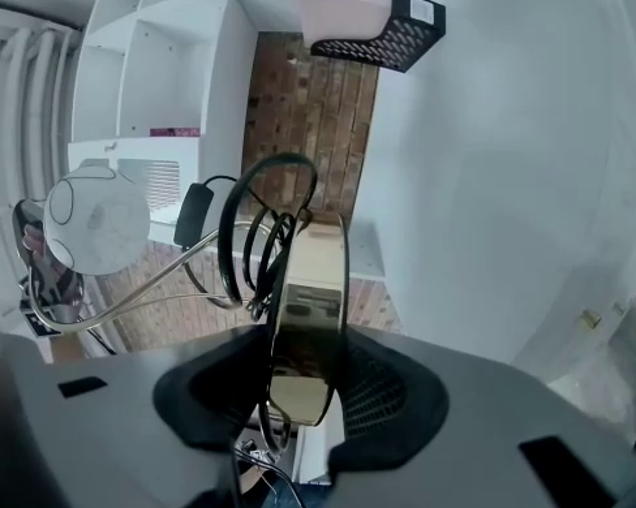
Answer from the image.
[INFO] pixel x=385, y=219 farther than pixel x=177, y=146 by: 231 mm
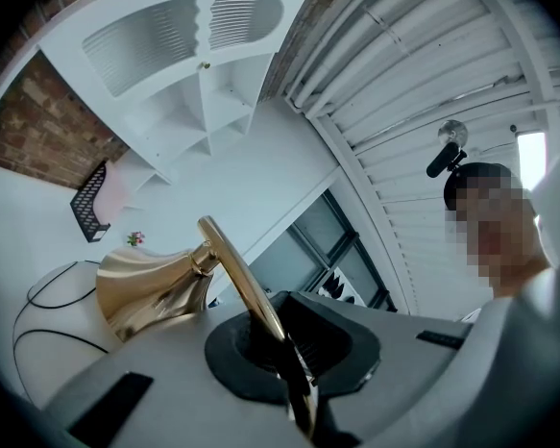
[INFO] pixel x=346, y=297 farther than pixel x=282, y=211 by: 734 mm
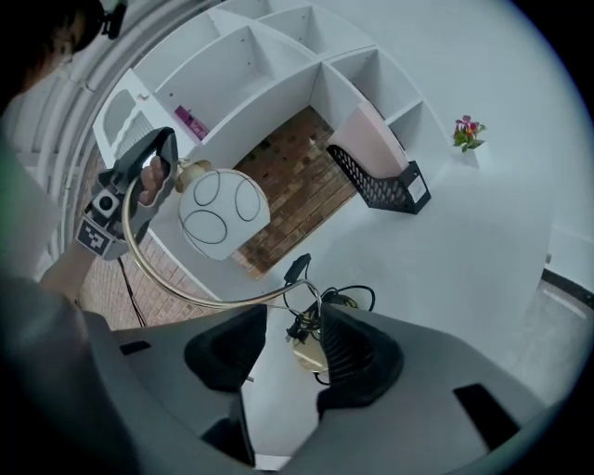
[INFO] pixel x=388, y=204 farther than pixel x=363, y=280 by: 100 mm
